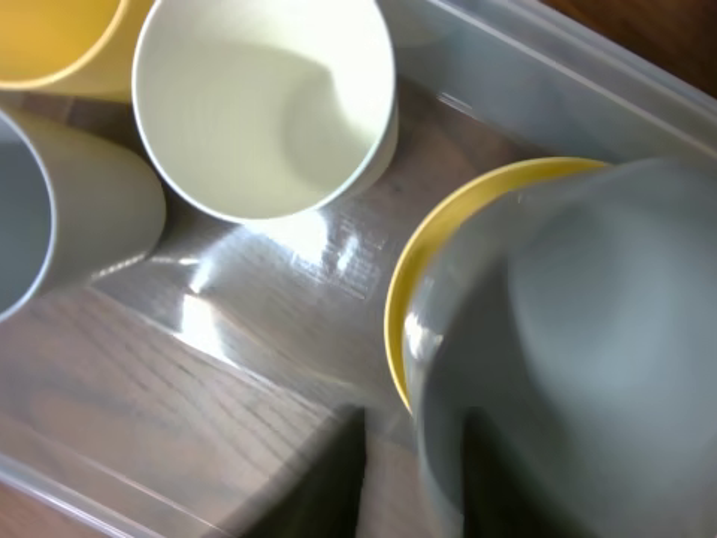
end effector to the yellow bowl at x=45, y=45 axial: 124 millimeters
tool-frame up/down offset to the yellow bowl at x=45, y=45: Up 72 millimeters
gripper lateral delta to the yellow bowl at x=45, y=45: Left 135 millimeters
